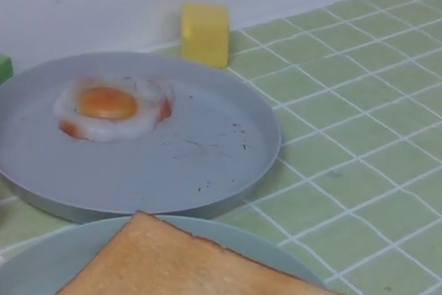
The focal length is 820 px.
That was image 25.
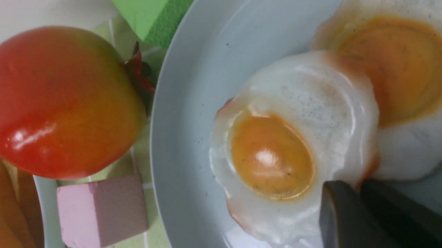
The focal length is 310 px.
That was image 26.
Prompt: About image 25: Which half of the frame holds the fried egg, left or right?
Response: left

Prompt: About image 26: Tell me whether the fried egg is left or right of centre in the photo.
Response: right

